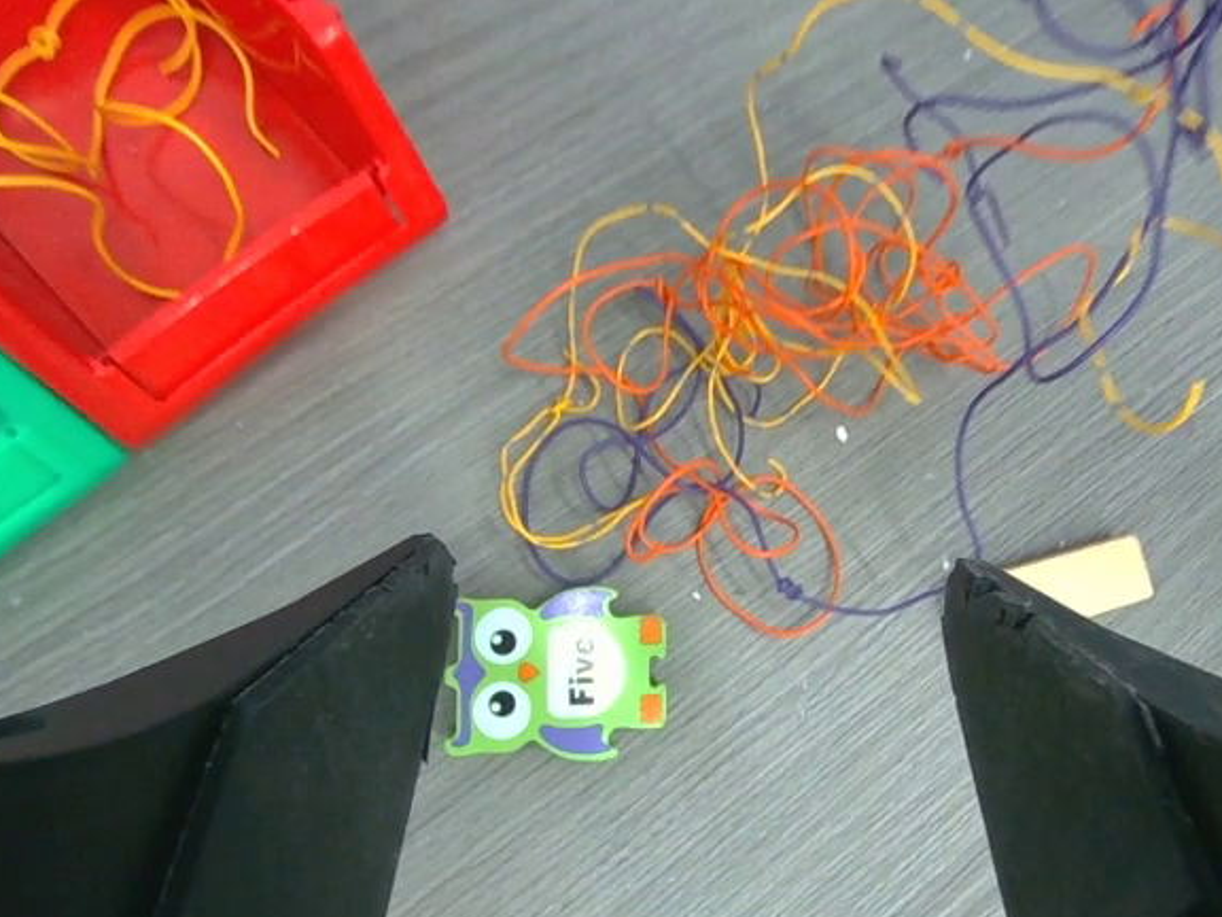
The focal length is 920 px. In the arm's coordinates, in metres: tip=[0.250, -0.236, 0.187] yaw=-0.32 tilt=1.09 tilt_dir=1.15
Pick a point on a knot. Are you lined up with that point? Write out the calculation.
Knot: pixel (43, 37)
Going straight down, the gripper lands at: (609, 610)
Offset right in the image ≈ -0.192 m
Offset up in the image ≈ 0.184 m
Image right, in the arm's axes = (cos(yaw), sin(yaw)) = (cos(-0.32), sin(-0.32)) = (0.949, -0.315)
Image up, in the arm's axes = (-sin(yaw), cos(yaw)) = (0.315, 0.949)
Move = offset right × image right + offset up × image up = -0.192 × (0.949, -0.315) + 0.184 × (0.315, 0.949) = (-0.124, 0.235) m
Target = tip + move = (0.250, -0.236) + (-0.124, 0.235) = (0.126, -0.001) m
Length of the move = √((-0.124)² + 0.235²) = 0.266 m
Lined up (within 0.02 m)? 0.266 ≥ 0.02, so no
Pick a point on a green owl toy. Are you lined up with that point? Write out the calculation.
Green owl toy: pixel (548, 678)
Going straight down, the gripper lands at: (609, 610)
Offset right in the image ≈ -0.019 m
Offset up in the image ≈ -0.021 m
Image right, in the arm's axes = (cos(yaw), sin(yaw)) = (cos(-0.32), sin(-0.32)) = (0.949, -0.315)
Image up, in the arm's axes = (-sin(yaw), cos(yaw)) = (0.315, 0.949)
Move = offset right × image right + offset up × image up = -0.019 × (0.949, -0.315) + (-0.021) × (0.315, 0.949) = (-0.025, -0.014) m
Target = tip + move = (0.250, -0.236) + (-0.025, -0.014) = (0.225, -0.250) m
Length of the move = √((-0.025)² + (-0.014)²) = 0.029 m
Lined up (within 0.02 m)? 0.029 ≥ 0.02, so no
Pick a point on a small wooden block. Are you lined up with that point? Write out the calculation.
Small wooden block: pixel (1093, 578)
Going straight down, the gripper lands at: (609, 610)
Offset right in the image ≈ 0.179 m
Offset up in the image ≈ 0.014 m
Image right, in the arm's axes = (cos(yaw), sin(yaw)) = (cos(-0.32), sin(-0.32)) = (0.949, -0.315)
Image up, in the arm's axes = (-sin(yaw), cos(yaw)) = (0.315, 0.949)
Move = offset right × image right + offset up × image up = 0.179 × (0.949, -0.315) + 0.014 × (0.315, 0.949) = (0.174, -0.043) m
Target = tip + move = (0.250, -0.236) + (0.174, -0.043) = (0.424, -0.279) m
Length of the move = √(0.174² + (-0.043)²) = 0.179 m
Lined up (within 0.02 m)? 0.179 ≥ 0.02, so no
